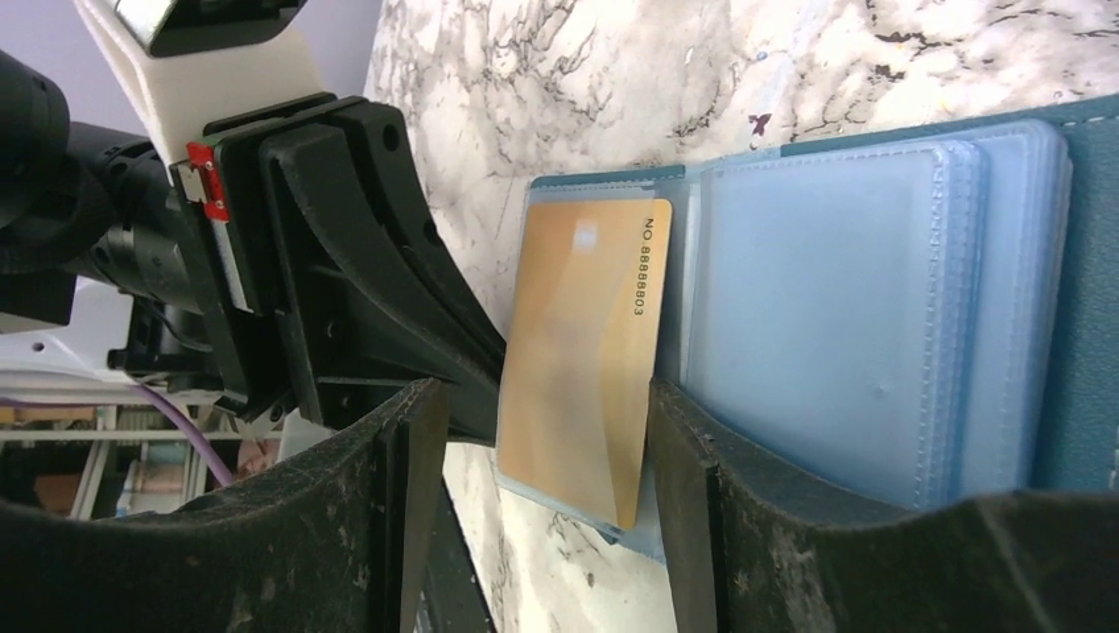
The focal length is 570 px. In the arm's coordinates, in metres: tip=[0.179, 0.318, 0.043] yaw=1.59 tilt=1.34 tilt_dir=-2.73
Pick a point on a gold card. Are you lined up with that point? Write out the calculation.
Gold card: pixel (581, 352)
Going straight down, the gripper lands at: (581, 395)
Error right in the picture ≈ 0.001 m
Error up in the picture ≈ 0.011 m
Picture right, in the arm's axes = (cos(yaw), sin(yaw)) = (cos(1.59), sin(1.59)) = (-0.019, 1.000)
Picture up, in the arm's axes = (-sin(yaw), cos(yaw)) = (-1.000, -0.019)
Move = error right * picture right + error up * picture up = 0.001 * (-0.019, 1.000) + 0.011 * (-1.000, -0.019) = (-0.011, 0.001) m
New position = tip + move = (0.179, 0.318) + (-0.011, 0.001) = (0.168, 0.319) m
Distance to move = sqrt((-0.011)^2 + 0.001^2) = 0.011 m
Lined up (within 0.02 m)? 0.011 < 0.02, so yes
